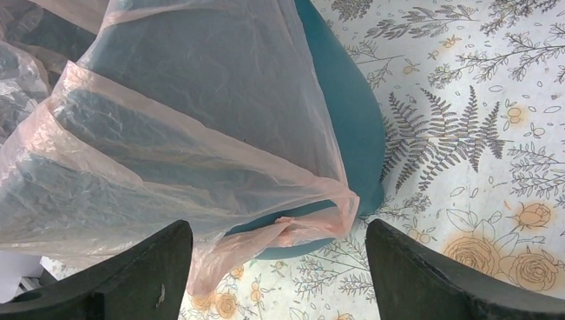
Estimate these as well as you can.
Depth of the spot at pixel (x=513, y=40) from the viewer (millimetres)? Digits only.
319
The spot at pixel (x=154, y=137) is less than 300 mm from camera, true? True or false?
True
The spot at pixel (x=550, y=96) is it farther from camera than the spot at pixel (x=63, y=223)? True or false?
True
